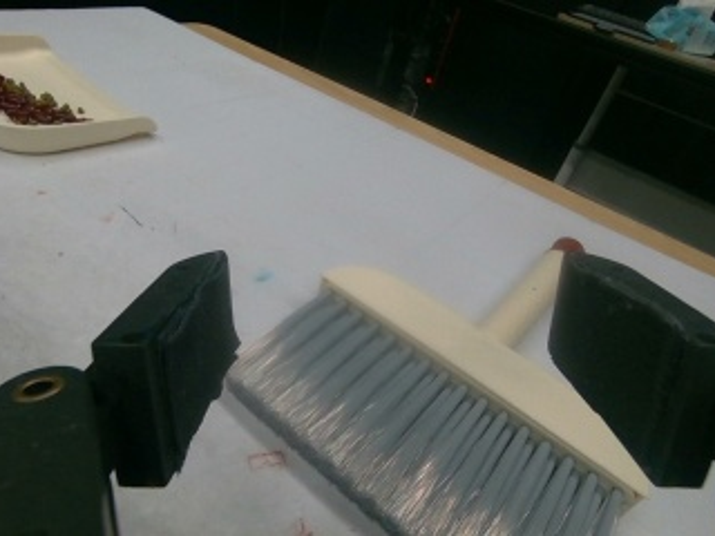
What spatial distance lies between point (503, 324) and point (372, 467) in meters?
0.126

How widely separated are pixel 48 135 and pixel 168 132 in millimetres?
85

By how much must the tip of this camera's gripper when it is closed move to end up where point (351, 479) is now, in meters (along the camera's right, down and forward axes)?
(-0.010, 0.073, 0.070)

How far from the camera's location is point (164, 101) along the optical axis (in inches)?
16.07

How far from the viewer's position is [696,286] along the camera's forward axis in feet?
1.218

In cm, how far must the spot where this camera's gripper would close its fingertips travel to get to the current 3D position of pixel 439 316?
15.3

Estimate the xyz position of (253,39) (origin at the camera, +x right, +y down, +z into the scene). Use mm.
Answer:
(-322, -711, 1498)

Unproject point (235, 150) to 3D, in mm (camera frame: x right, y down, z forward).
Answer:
(-93, -89, 369)

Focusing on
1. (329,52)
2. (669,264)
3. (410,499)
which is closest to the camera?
(410,499)

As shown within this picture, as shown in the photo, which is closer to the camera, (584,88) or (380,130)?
(380,130)

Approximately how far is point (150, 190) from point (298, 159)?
4.80 inches

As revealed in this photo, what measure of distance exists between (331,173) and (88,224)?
179mm

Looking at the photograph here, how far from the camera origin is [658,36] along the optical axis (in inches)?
43.19

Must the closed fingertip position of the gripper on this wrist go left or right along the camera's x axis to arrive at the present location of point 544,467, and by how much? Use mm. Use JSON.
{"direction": "right", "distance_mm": 70}

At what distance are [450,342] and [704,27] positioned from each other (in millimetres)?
1213

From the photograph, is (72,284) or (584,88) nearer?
(72,284)

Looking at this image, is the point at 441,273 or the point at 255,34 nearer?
the point at 441,273

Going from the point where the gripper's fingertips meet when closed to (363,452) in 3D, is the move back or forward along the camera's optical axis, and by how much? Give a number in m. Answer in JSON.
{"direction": "forward", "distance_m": 0.080}

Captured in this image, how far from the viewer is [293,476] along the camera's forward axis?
0.599 feet

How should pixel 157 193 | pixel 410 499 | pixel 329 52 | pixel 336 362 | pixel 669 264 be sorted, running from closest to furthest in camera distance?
pixel 410 499
pixel 336 362
pixel 157 193
pixel 669 264
pixel 329 52

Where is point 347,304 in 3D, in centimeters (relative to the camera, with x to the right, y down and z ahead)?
(-0.5, 1.9, 25.3)

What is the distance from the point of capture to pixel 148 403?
0.064m

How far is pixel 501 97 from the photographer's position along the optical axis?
1.733 m

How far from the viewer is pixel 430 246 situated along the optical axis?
0.329 meters

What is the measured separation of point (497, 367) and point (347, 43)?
55.53 inches

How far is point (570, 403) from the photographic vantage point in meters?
0.226

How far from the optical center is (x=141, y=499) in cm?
16.3
